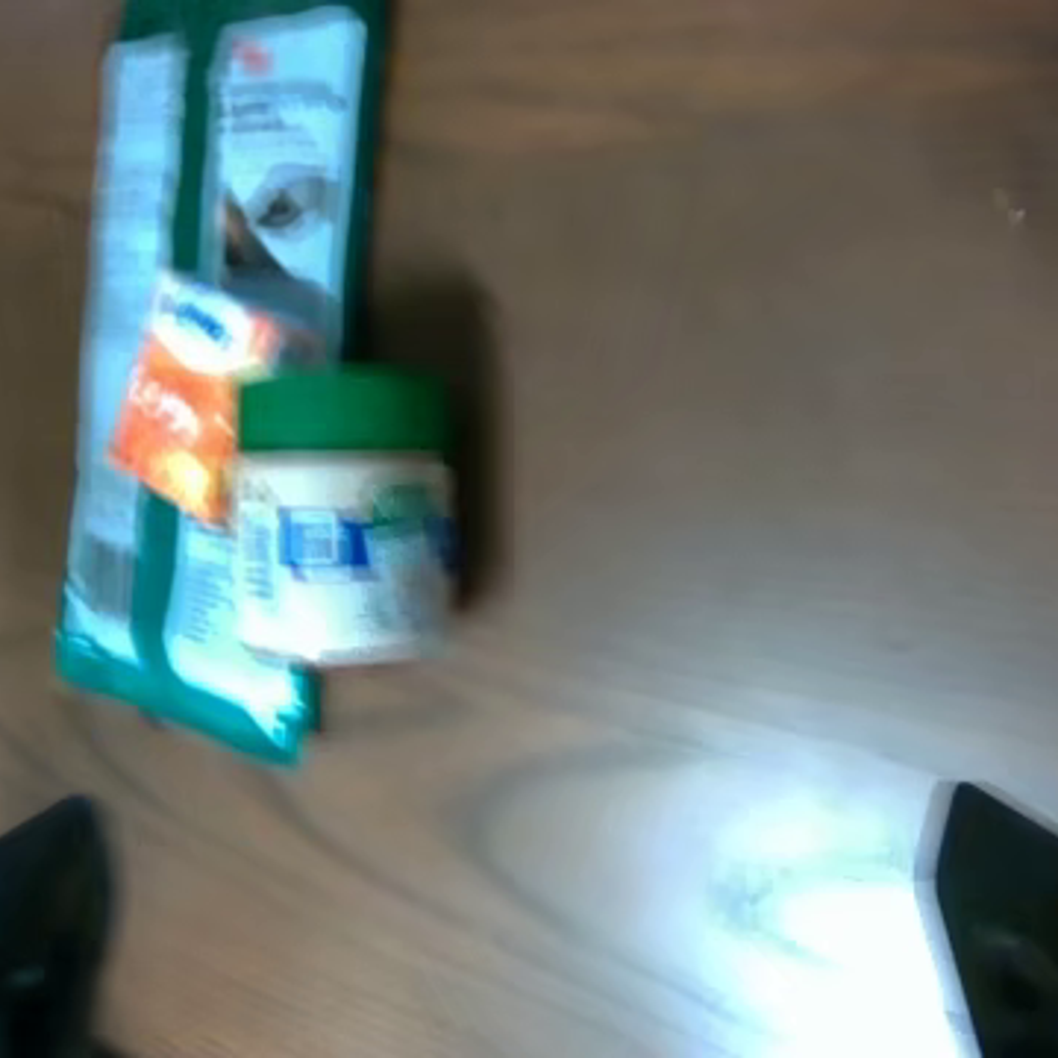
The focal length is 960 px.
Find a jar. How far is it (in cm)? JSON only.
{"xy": [342, 495], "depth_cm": 26.4}
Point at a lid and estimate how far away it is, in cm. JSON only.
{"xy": [354, 409], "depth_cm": 26.7}
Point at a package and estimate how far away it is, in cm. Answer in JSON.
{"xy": [242, 77], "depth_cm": 33.7}
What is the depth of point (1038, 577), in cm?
23.1
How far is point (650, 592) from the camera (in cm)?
28.3
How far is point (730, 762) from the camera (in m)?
0.273
